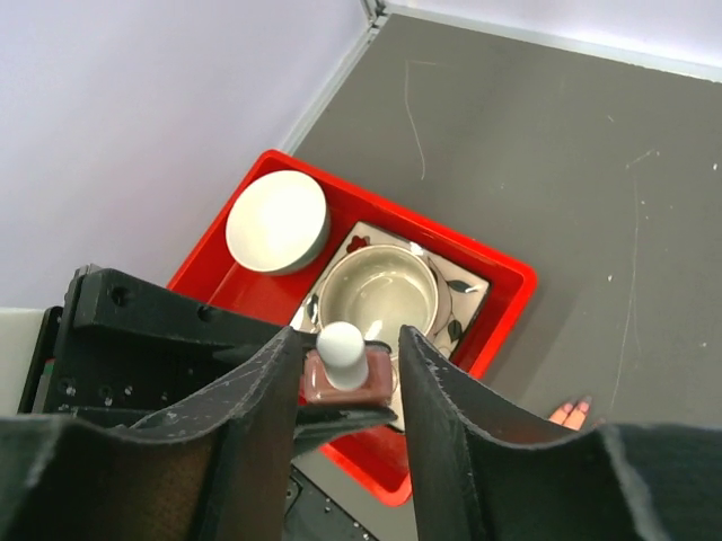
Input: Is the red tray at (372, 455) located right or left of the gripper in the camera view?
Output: right
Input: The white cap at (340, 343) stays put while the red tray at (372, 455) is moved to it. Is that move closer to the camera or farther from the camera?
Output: closer
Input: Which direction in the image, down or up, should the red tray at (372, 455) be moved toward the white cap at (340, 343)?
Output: up
